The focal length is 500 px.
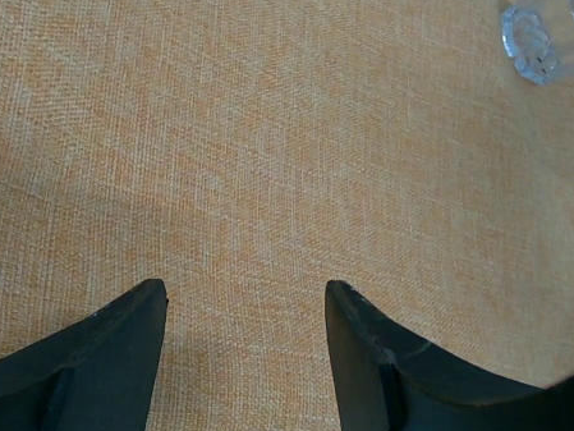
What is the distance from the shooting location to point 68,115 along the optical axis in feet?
0.593

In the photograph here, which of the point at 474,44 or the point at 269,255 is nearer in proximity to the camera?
the point at 269,255

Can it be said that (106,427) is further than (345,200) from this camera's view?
No

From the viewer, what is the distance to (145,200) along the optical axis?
19.4cm

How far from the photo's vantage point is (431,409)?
6.0 cm

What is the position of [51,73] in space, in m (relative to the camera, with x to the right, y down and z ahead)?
(-0.085, -0.051, 0.179)

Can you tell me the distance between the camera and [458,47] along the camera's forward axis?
0.326m

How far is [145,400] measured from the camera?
0.123m

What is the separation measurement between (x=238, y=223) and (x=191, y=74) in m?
0.068

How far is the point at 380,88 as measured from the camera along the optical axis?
28.4 centimetres

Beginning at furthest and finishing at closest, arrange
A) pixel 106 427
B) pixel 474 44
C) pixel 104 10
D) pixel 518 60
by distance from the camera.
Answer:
1. pixel 518 60
2. pixel 474 44
3. pixel 104 10
4. pixel 106 427

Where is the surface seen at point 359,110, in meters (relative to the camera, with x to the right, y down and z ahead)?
(0.039, -0.056, 0.272)

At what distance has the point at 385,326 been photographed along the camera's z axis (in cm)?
10.4

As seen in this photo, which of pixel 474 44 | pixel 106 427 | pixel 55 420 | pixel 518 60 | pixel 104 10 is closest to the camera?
pixel 55 420

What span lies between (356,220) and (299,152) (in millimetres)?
44

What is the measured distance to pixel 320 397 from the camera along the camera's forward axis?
21.1cm

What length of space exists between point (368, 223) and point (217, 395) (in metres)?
0.118

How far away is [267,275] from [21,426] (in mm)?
156

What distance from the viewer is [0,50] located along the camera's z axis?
0.545 ft

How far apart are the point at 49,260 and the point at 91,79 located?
7.2 centimetres

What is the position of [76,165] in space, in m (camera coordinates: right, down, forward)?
(-0.076, -0.018, 0.179)

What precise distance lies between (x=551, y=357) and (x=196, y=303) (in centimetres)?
24.5

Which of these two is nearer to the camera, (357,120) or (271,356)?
(271,356)
